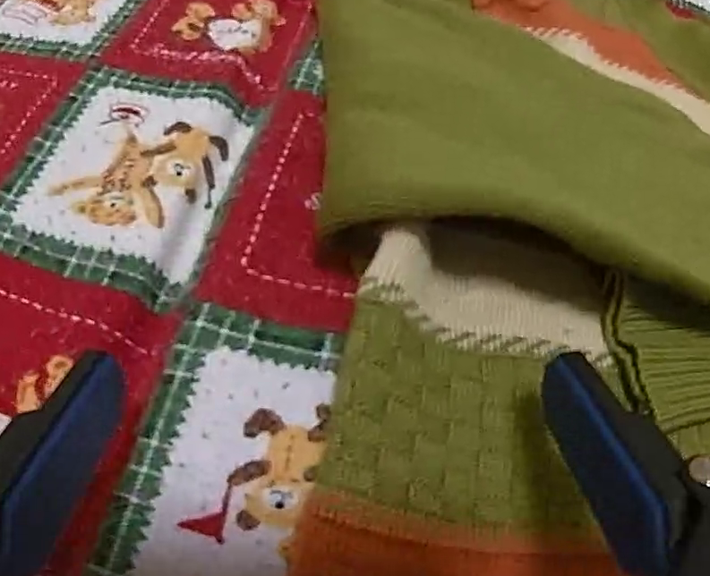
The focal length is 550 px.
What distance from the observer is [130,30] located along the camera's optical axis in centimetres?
21.2

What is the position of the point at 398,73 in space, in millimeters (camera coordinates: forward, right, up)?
(174, 15, 71)

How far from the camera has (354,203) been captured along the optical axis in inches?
5.67

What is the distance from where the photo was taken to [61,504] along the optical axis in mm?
83

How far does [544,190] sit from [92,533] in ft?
0.487

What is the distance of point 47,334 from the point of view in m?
0.136

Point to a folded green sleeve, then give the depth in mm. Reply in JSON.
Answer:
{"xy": [611, 150], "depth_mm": 174}

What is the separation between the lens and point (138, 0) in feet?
0.736

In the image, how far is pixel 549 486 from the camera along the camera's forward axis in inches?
4.61

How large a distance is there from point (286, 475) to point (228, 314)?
4.6 cm

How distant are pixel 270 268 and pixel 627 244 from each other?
0.328 feet

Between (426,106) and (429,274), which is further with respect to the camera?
(426,106)

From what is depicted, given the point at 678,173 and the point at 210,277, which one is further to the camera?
the point at 678,173

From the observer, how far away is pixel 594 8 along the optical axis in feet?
0.823

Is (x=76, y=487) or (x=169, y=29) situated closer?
(x=76, y=487)

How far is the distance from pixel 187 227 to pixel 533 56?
14.7 centimetres

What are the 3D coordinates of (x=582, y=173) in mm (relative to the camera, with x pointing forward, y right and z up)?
(161, 73, 34)

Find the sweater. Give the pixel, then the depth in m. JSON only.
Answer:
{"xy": [477, 400], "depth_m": 0.127}

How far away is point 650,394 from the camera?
0.130m
